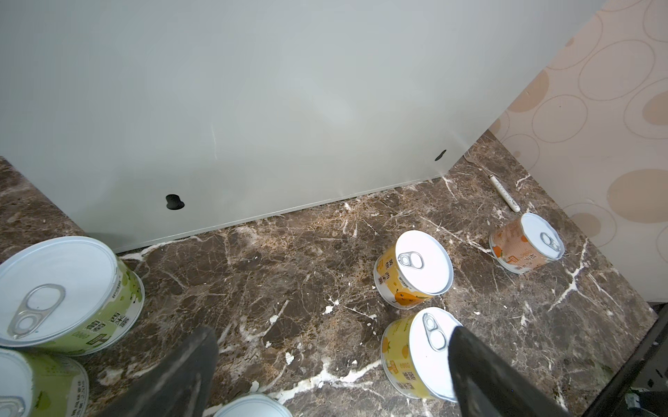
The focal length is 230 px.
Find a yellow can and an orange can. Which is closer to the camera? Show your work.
Yellow can: pixel (416, 337), depth ≈ 22.6 cm
Orange can: pixel (527, 245), depth ≈ 35.1 cm
Compare the depths: 22.6 < 35.1
Closer: yellow can
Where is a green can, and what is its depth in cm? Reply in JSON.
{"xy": [70, 290], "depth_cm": 17.3}
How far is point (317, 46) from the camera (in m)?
0.162
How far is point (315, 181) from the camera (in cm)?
29.4
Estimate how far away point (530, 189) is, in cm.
54.0
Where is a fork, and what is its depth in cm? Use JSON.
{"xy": [497, 186], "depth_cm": 49.3}
